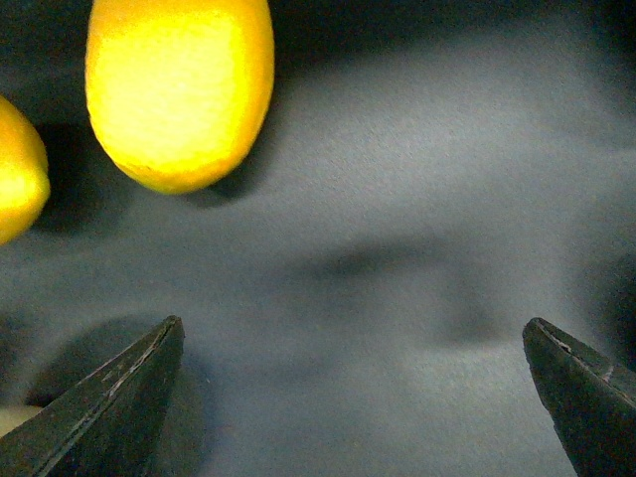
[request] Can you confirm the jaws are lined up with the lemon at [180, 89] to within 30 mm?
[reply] no
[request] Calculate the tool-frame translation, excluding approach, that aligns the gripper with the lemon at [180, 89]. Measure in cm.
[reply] 5.1 cm left / 5.0 cm up.
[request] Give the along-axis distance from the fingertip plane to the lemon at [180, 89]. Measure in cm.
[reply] About 5.3 cm.
